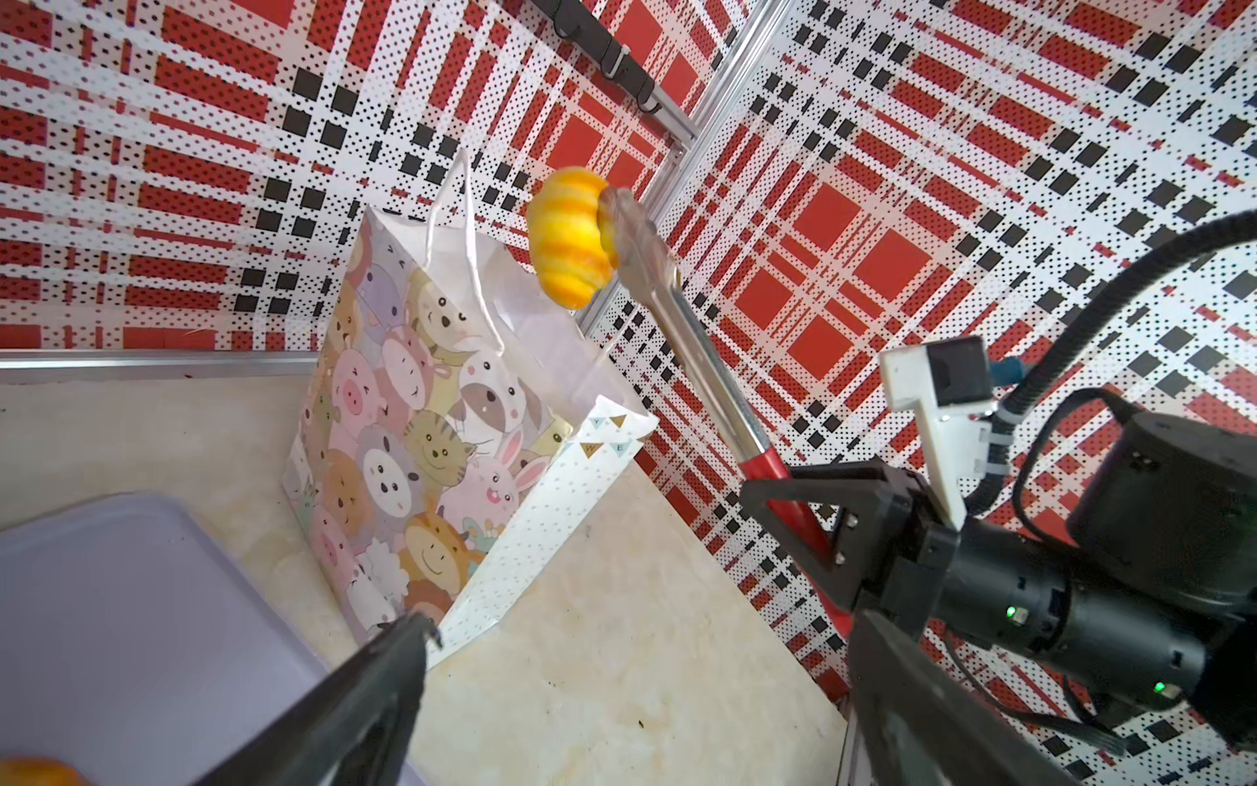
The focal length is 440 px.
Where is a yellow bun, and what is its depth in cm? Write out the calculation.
Location: (573, 263)
Edge pixels: (529, 242), (602, 235)
Span in pixels = √((602 - 529)² + (242 - 235)²) = 73 px
Actual span ≈ 4.9 cm
Distance from the camera = focal length · actual span / span in pixels = 440 · 4.9 / 73 = 29.5 cm
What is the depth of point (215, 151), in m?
0.379
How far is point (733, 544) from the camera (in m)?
0.761
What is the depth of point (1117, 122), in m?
0.496
